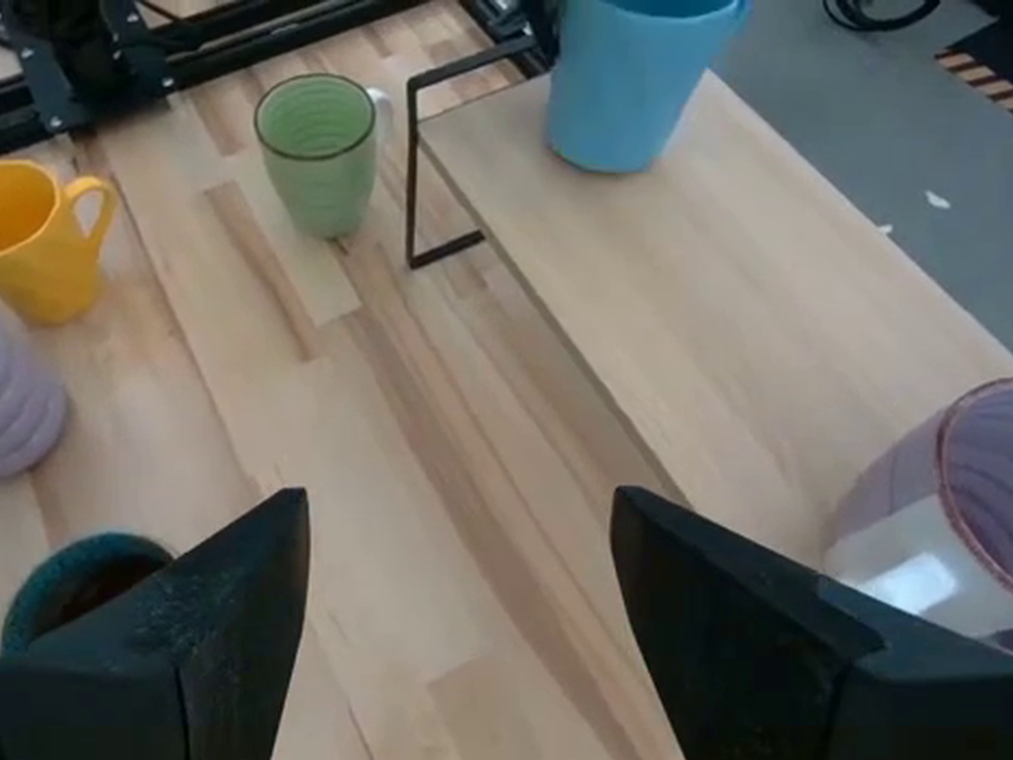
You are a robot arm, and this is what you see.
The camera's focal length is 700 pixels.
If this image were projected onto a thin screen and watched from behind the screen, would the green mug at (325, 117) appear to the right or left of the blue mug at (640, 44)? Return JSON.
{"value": "right"}
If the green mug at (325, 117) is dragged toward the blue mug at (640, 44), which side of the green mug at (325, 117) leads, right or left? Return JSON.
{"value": "right"}
